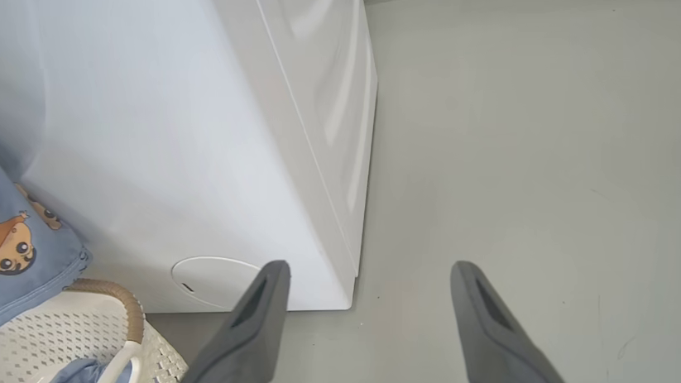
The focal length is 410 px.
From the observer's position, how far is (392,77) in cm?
66.6

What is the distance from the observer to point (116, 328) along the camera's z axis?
0.388 meters

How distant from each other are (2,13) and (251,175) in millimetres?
148

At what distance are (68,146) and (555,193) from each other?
1.479ft

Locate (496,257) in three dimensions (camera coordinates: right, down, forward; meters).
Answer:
(0.161, 0.068, 0.413)

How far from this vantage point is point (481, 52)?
2.139 feet

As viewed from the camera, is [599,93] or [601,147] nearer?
[601,147]

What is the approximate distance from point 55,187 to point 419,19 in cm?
66.8

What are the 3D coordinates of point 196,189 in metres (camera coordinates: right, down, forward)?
(-0.096, -0.001, 0.275)

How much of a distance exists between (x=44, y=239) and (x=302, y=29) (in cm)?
23.7

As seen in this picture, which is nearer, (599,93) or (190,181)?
(190,181)

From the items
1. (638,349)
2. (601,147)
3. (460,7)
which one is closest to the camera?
(638,349)

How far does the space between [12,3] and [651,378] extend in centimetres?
48.6

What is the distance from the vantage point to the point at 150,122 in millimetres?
233

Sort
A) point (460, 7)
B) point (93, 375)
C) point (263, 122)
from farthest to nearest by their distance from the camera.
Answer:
point (460, 7) > point (93, 375) > point (263, 122)

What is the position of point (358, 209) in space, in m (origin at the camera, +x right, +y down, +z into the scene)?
(0.020, 0.020, 0.447)

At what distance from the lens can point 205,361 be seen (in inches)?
2.81

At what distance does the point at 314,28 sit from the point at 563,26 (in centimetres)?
51.7

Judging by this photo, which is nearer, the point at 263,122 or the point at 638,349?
the point at 263,122

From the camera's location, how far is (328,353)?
0.390 m

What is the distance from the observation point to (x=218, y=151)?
244 mm

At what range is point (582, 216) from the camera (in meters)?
0.420

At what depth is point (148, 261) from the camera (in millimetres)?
362
